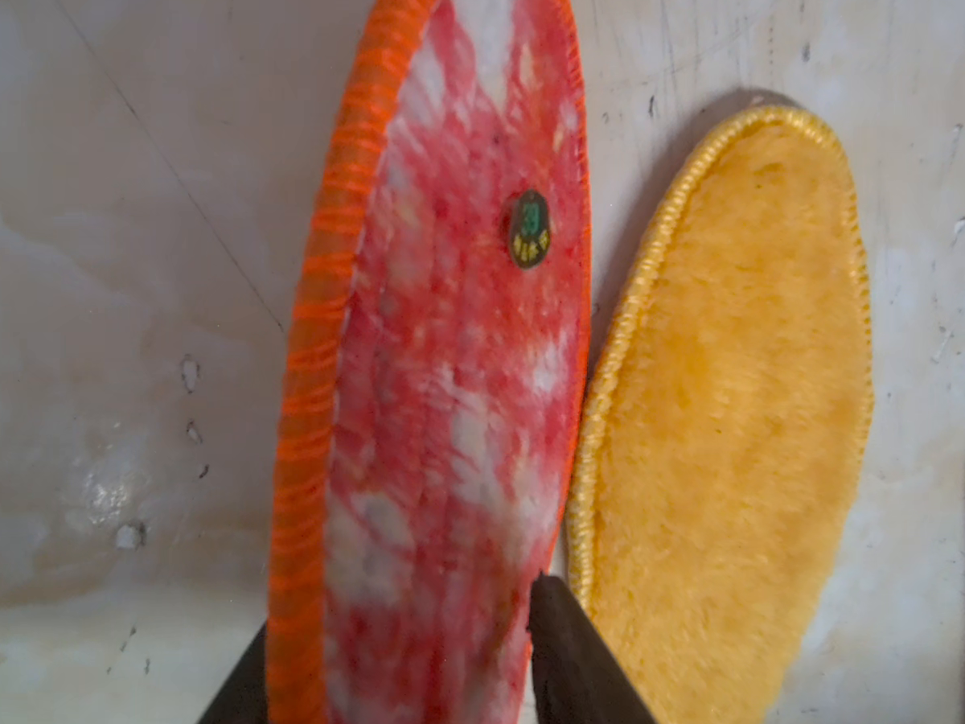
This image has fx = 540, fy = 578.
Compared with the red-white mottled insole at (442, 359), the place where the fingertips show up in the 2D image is lower.
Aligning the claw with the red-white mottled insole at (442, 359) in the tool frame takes 0.3 cm right and 4.6 cm up.
